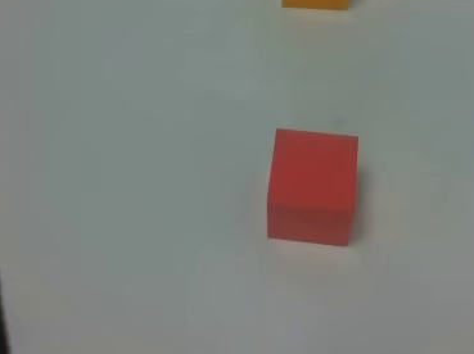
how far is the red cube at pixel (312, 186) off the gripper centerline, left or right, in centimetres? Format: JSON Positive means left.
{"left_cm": -2.6}
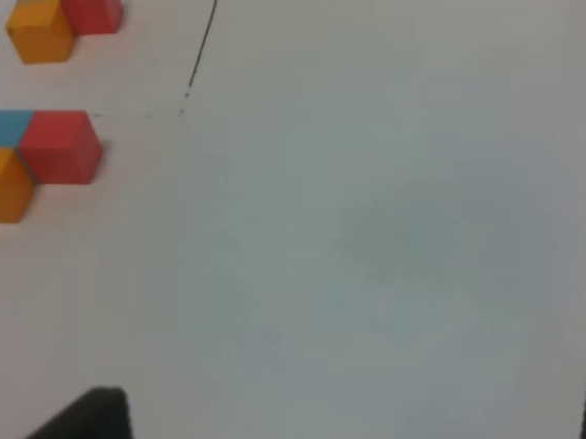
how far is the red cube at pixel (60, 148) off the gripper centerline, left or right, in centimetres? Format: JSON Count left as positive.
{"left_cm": 17.9}
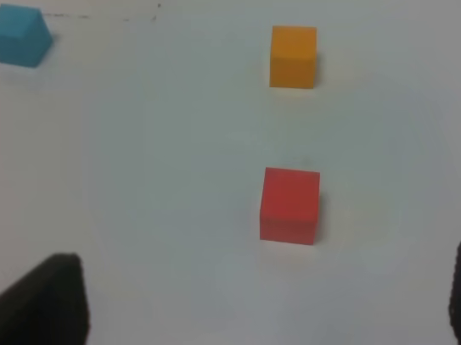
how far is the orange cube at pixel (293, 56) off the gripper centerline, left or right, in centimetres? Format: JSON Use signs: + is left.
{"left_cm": -3.6}
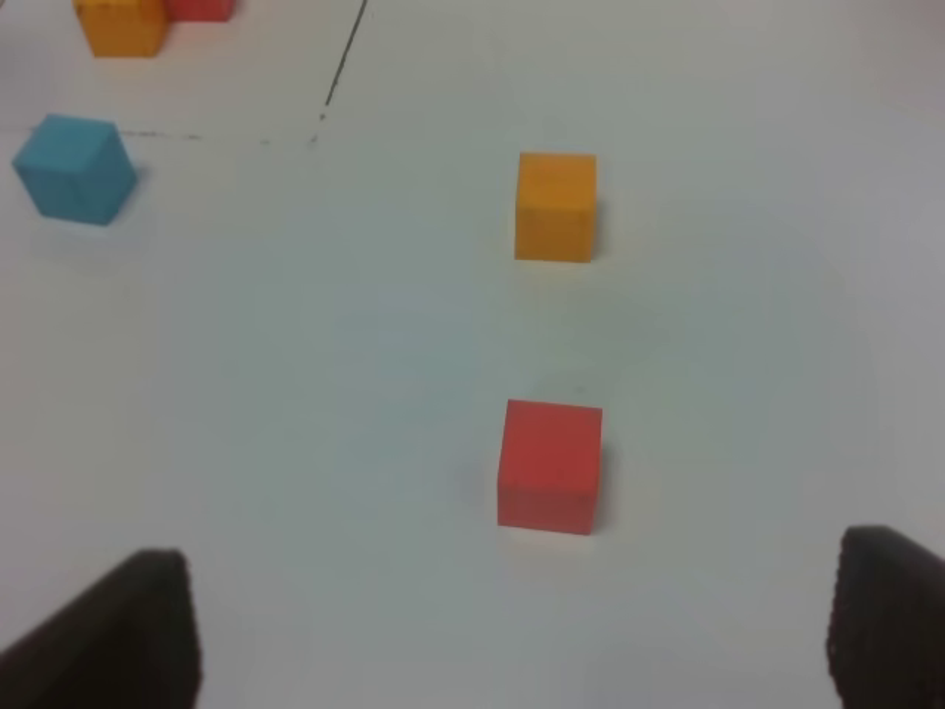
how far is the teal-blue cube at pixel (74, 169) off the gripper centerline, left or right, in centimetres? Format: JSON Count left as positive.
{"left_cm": 19.1}
